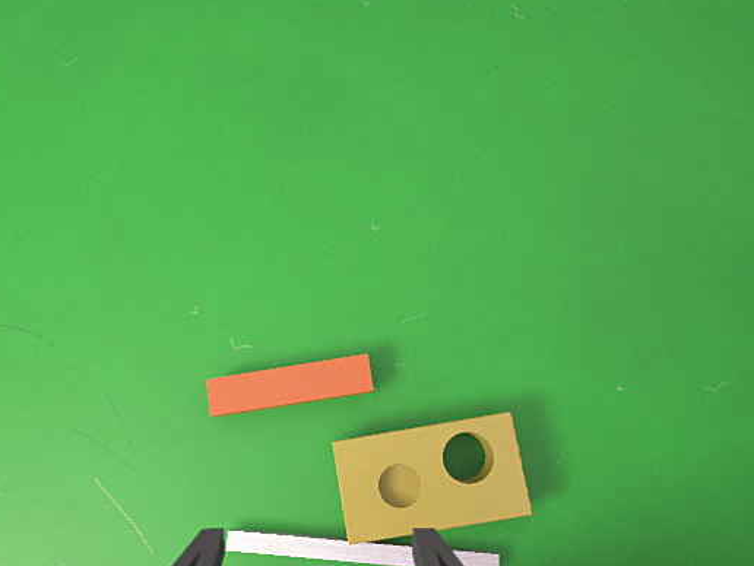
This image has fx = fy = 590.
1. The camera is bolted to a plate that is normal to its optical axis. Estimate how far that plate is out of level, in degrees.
about 14°
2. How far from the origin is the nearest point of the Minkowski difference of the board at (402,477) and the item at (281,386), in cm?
about 2 centimeters
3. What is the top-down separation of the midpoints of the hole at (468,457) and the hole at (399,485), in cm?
about 3 centimeters
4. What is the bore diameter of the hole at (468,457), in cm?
about 2 centimeters
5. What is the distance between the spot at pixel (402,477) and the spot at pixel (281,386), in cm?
about 7 centimeters
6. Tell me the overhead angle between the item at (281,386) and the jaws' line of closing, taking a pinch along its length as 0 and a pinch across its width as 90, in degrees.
about 9°
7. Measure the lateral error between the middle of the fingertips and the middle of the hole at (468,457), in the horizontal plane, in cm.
about 5 centimeters
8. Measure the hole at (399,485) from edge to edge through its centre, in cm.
about 2 centimeters
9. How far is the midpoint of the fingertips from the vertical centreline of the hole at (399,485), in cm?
about 2 centimeters
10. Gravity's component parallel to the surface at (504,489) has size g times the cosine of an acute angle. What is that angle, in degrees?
about 90°
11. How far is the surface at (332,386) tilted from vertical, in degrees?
about 90°
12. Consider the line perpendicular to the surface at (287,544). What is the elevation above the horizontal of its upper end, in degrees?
about 89°
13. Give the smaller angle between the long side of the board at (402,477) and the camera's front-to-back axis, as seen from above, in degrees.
about 81°
